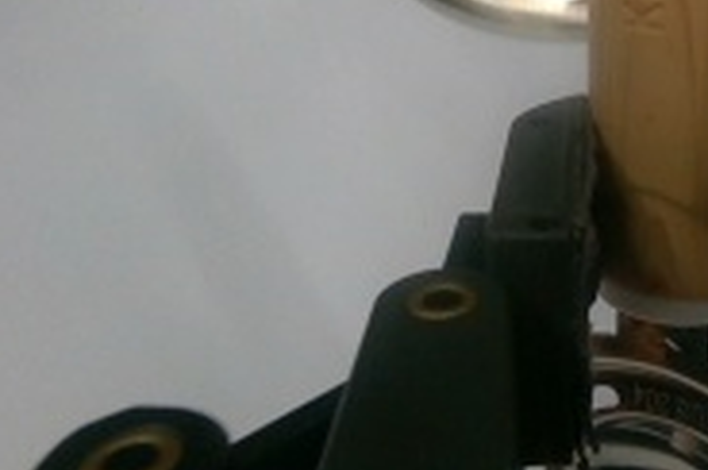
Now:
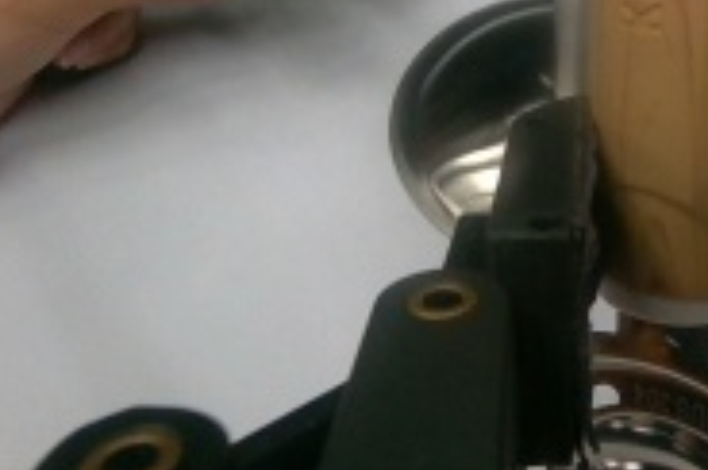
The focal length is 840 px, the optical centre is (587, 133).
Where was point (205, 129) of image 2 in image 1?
out of view
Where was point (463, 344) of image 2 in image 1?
on the gripper
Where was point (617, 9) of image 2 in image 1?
moved
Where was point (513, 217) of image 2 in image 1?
on the gripper
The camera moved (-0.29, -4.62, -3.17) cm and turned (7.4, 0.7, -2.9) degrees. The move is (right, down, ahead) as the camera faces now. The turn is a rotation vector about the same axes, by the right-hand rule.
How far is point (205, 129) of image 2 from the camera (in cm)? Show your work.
In image 1: out of view, so can't triangulate
Depth ≈ 33.4 cm
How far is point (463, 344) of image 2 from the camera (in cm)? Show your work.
In image 1: it moves with the camera, so can't triangulate
Depth ≈ 6.6 cm
